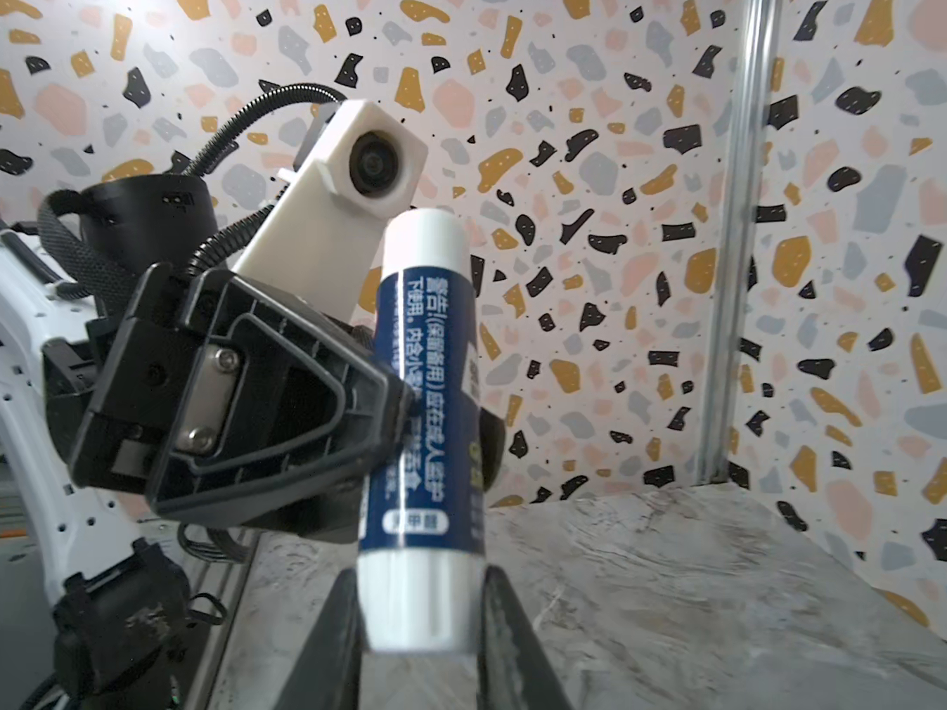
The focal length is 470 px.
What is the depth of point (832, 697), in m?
0.417
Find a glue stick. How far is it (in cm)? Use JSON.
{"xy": [419, 562], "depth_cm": 8.1}
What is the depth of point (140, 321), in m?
0.135
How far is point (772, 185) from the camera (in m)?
0.663
